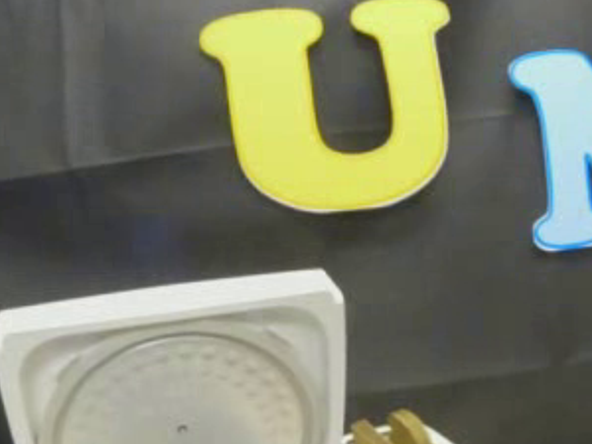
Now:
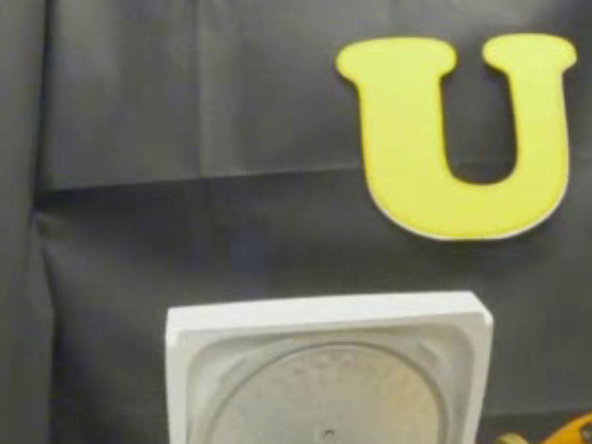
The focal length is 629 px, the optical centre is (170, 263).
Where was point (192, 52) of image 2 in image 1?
[57, 42]
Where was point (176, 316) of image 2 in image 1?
[7, 318]
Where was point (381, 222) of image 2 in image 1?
[257, 199]
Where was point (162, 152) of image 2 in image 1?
[31, 147]
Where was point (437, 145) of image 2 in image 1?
[308, 116]
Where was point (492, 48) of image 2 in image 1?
[360, 13]
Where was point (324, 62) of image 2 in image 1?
[188, 40]
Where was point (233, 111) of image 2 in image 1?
[100, 98]
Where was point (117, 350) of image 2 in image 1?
hidden
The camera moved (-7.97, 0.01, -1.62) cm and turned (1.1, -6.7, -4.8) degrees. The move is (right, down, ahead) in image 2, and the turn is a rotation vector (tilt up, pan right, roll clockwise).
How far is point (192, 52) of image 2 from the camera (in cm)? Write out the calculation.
Match in image 1: (57, 42)
Lens distortion: too large to triangulate
Depth by eye ~ 103.6 cm
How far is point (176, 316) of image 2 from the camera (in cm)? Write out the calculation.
Match in image 1: (7, 318)
Lens distortion: too large to triangulate
Depth by eye ~ 50.0 cm
